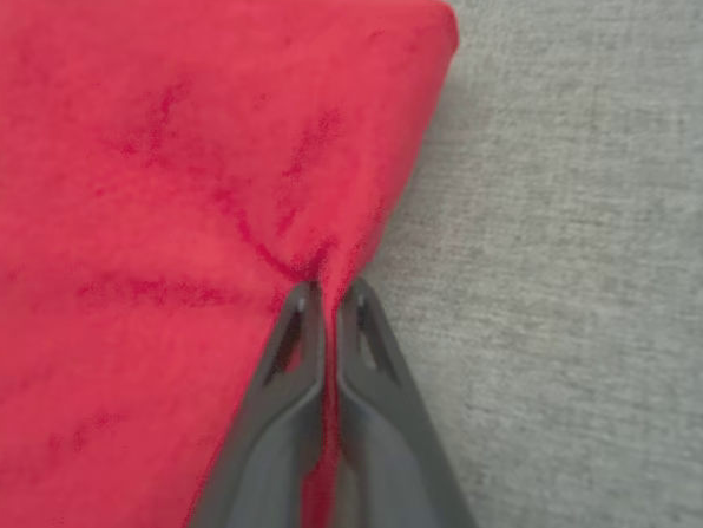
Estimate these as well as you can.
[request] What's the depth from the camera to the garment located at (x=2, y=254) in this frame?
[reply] roughly 10.2 cm
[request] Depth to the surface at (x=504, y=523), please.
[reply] roughly 8.7 cm
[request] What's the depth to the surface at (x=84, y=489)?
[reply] roughly 9.1 cm
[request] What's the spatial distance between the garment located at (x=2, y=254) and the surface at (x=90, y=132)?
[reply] roughly 2.8 cm
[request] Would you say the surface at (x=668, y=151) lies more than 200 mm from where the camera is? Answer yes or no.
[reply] no
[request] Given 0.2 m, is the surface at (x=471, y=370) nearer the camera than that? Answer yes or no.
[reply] yes
